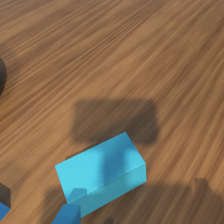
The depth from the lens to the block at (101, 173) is fourteen centimetres.
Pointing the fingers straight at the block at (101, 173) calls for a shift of three centimetres to the left and one centimetre up.
